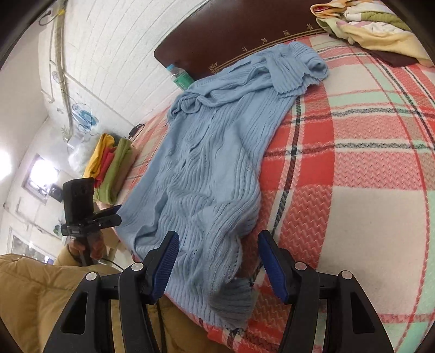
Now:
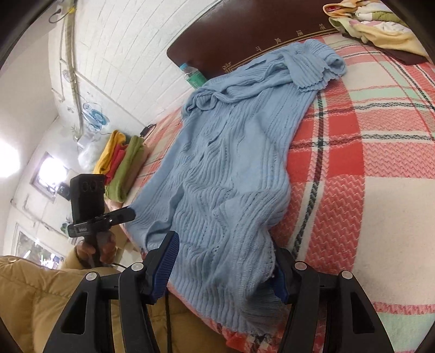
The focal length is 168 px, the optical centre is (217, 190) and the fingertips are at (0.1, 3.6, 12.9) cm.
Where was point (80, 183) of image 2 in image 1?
[72, 188]
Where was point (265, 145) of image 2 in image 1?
[239, 155]
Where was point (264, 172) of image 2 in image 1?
[236, 182]
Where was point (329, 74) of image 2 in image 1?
[309, 79]
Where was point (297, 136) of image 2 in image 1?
[272, 143]
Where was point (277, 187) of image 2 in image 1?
[248, 196]
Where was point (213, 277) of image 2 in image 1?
[193, 277]
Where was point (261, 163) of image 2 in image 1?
[235, 173]
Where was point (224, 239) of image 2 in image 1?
[202, 243]
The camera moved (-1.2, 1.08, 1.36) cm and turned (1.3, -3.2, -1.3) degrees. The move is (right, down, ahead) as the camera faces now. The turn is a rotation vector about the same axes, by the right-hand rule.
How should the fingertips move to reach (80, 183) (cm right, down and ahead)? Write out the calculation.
In image 1: (72, 188)
Lens distortion: too large to triangulate
Depth by eye ≈ 15.2 cm
Right of the camera ≈ -16.6 cm
Down from the camera ≈ -0.8 cm
From the fingertips = (right, down, depth) - fingertips = (-16.6, -0.8, 15.2) - (0.1, 3.6, 12.9) = (-16.7, -4.4, 2.3) cm
Between the fingers? no
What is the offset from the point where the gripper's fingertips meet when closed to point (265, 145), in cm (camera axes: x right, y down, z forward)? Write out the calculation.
In image 1: (239, 155)
Lens distortion: too large to triangulate
Depth by eye ≈ 15.1 cm
Right of the camera ≈ 4.5 cm
Down from the camera ≈ -4.3 cm
From the fingertips = (right, down, depth) - fingertips = (4.5, -4.3, 15.1) - (0.1, 3.6, 12.9) = (4.4, -7.9, 2.2) cm
Between the fingers? no
